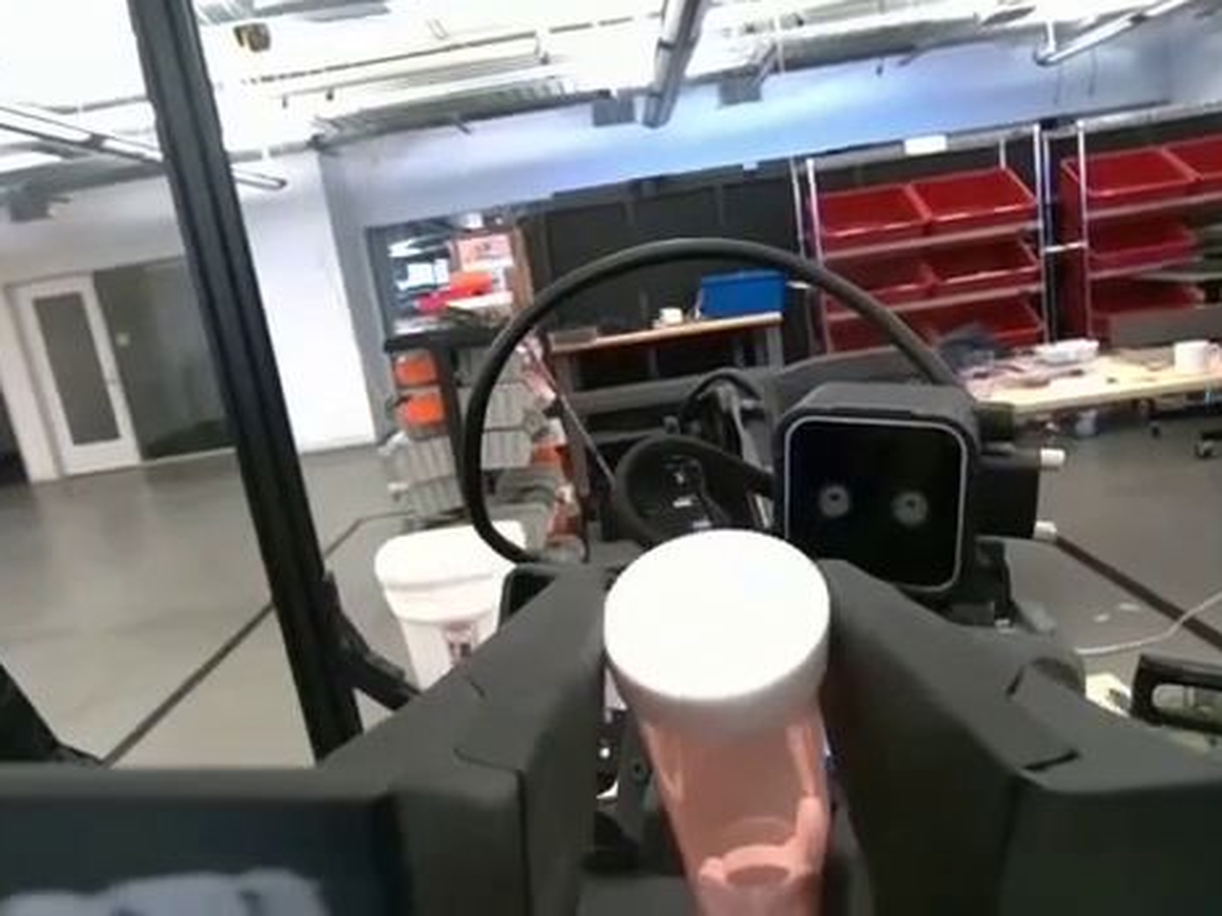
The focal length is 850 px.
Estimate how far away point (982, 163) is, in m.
4.486
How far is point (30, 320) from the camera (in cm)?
535.5
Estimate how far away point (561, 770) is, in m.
0.072
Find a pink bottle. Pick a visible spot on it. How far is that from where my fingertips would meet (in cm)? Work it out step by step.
Where the fingertips would meet: pixel (705, 594), depth ≈ 10.9 cm
Pink bottle: pixel (718, 605), depth ≈ 9.7 cm
Ahead = object depth - fingertip depth = 9.7 - 10.9 = -1.2 cm
Right of the fingertips ≈ 0.0 cm
Down from the fingertips ≈ -0.1 cm
Total distance = sqrt(ahead^2 + right^2 + down^2) = sqrt((-1.2)^2 + 0.0^2 + (-0.1)^2) = 1.2 cm
